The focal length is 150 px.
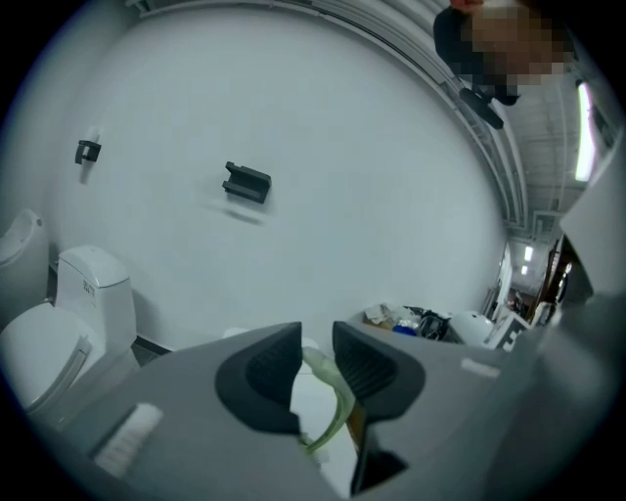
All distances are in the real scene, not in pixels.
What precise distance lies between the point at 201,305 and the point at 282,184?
677 millimetres

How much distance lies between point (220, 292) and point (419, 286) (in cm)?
122.1

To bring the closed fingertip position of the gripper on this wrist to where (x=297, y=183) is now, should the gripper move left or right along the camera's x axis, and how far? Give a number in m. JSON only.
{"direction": "left", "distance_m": 0.085}

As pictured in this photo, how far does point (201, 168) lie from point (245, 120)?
0.281m

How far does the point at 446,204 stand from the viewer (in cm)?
87.4

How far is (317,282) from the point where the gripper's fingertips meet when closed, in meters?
0.602

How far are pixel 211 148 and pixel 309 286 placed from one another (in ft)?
2.506

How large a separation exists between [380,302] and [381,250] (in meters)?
0.329

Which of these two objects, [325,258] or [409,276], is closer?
[325,258]

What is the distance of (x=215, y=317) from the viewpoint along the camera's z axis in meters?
0.603

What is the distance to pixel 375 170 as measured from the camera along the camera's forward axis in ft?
2.205

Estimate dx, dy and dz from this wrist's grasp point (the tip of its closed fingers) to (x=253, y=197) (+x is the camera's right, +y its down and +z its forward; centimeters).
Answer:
(-23.7, -25.1, 39.4)

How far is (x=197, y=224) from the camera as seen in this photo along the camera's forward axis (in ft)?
1.702

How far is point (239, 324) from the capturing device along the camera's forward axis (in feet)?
2.103

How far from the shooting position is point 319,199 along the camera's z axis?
2.070ft

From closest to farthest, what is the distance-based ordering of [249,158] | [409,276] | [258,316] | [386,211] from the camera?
[249,158] < [258,316] < [386,211] < [409,276]

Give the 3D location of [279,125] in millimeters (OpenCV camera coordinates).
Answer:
(-161, -548, 523)

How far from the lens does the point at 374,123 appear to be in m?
0.625

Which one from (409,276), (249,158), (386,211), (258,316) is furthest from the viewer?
(409,276)

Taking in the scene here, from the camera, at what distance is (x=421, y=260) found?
874 mm

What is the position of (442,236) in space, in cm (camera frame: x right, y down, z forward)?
(95.4, -10.7, 91.1)

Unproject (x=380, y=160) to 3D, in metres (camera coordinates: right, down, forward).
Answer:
(0.335, -0.470, 0.669)

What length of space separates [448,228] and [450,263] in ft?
1.063

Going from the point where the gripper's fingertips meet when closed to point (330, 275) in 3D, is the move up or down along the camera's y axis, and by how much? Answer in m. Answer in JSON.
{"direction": "down", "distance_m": 0.069}

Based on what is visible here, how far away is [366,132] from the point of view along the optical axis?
0.624 m

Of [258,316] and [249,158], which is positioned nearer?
[249,158]

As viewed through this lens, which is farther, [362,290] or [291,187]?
[362,290]
